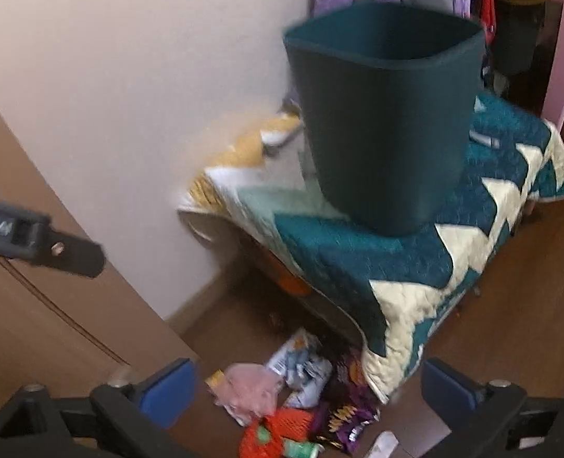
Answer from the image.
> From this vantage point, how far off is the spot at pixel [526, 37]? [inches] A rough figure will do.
I'd say 37 in.
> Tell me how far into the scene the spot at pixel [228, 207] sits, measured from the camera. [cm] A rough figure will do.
Roughly 72 cm.
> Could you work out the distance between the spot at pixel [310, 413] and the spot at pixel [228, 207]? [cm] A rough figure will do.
I get 45 cm.
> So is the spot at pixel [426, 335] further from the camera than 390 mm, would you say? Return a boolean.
true
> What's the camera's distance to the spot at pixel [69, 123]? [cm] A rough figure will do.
Around 54 cm.
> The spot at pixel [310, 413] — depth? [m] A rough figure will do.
Depth: 0.74 m.
